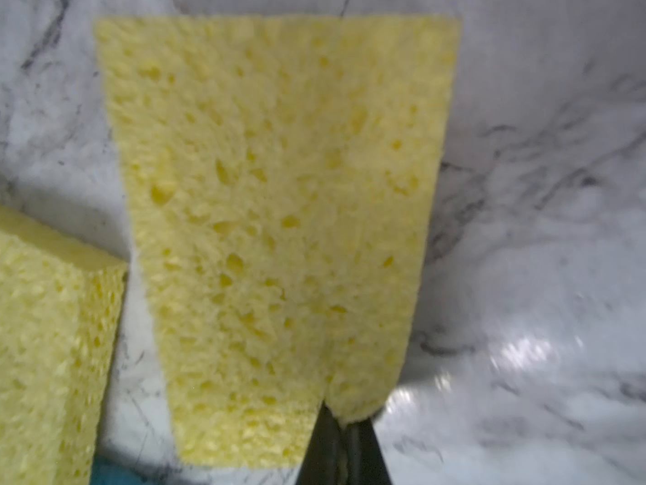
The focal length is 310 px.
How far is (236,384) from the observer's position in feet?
0.304

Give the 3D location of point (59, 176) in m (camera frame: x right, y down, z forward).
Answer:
(-0.092, -0.022, 0.114)

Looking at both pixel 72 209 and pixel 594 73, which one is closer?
pixel 594 73

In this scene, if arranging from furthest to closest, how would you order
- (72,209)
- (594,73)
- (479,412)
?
(72,209)
(479,412)
(594,73)

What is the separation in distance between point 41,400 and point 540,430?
0.165 metres

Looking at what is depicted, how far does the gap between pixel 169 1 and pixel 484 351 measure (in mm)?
131

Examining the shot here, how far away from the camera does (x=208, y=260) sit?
82mm

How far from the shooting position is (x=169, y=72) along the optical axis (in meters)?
0.072

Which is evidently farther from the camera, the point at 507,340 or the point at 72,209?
the point at 72,209

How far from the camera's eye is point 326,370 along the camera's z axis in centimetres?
8.6

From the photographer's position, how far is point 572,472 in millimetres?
88

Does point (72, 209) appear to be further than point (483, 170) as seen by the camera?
Yes

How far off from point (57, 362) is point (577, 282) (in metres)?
0.162

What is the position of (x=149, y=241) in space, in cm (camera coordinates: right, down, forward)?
(-4.5, 0.0, 8.4)

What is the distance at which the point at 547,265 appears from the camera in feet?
0.254

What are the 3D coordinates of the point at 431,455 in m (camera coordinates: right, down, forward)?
(0.036, 0.066, 0.100)

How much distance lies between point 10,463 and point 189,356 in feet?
0.300

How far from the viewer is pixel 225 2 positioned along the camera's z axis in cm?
8.6

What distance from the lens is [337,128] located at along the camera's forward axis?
70 millimetres

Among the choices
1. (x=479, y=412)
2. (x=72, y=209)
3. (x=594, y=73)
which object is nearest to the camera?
(x=594, y=73)

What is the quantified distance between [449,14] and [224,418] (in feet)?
0.401

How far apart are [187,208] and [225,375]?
0.153 ft

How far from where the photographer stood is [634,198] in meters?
0.069
